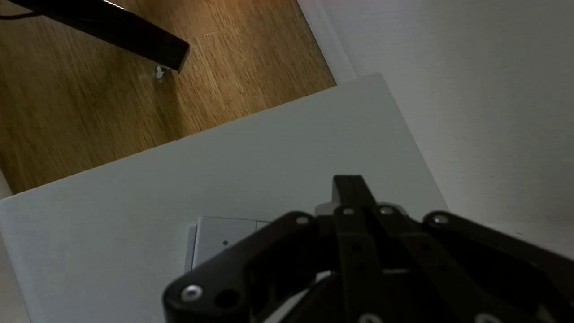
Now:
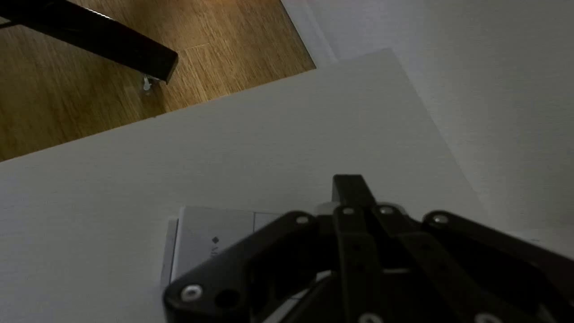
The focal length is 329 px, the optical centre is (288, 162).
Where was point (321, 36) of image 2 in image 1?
[328, 25]
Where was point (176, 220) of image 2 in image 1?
[195, 226]
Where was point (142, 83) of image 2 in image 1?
[155, 71]
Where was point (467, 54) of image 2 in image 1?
[466, 55]
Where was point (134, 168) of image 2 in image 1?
[163, 182]
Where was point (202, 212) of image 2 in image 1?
[216, 218]
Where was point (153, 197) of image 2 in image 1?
[178, 205]
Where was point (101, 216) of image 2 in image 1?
[138, 220]
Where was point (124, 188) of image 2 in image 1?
[155, 198]
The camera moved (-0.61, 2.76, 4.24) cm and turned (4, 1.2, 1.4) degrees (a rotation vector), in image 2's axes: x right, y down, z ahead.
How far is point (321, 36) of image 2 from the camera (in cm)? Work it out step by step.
Same point in image 1: (328, 25)
Lens distortion: small
Corrected for the turn = (328, 25) rotated by (-4, -1.2, -1.4) degrees = (317, 51)
Parallax in y = 51 - 36 = 15 px
Pixels from centre = 51 - 162 = -111 px
Depth = (focal length × move down - pixels from centre × move ahead) / parallax = (329 × 2.76 - (-111) × 4.24) / 15 = (908.04 - (-470.64)) / 15 = 1378.68 / 15 = 91.9 cm
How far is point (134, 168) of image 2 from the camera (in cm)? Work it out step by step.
Same point in image 1: (163, 182)
Lens distortion: small
Corrected for the turn = (163, 182) rotated by (-4, -1.2, -1.4) degrees = (155, 209)
Parallax in y = 209 - 168 = 41 px
Pixels from centre = 209 - 162 = 47 px
Depth = (focal length × move down - pixels from centre × move ahead) / parallax = (329 × 2.76 - 47 × 4.24) / 41 = (908.04 - 199.28) / 41 = 708.76 / 41 = 17.3 cm
